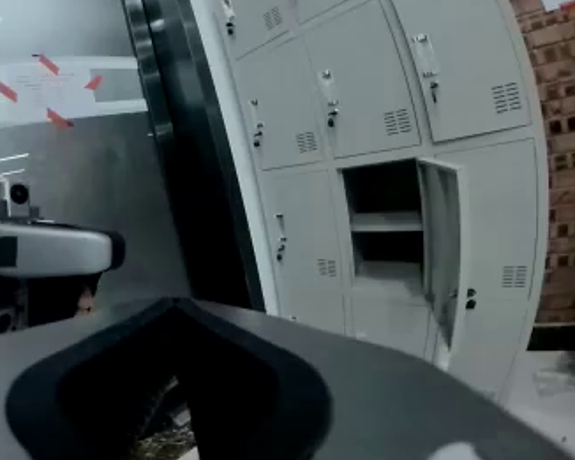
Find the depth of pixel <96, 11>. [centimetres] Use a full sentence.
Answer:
The camera sees pixel <96, 11> at a depth of 61.8 cm.
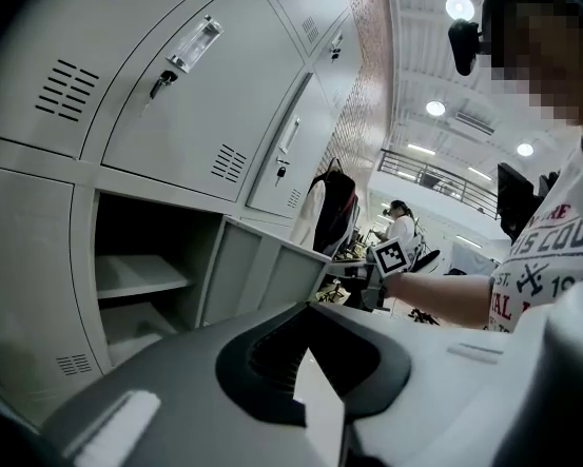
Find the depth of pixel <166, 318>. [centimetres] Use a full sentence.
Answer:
The camera sees pixel <166, 318> at a depth of 43.1 cm.
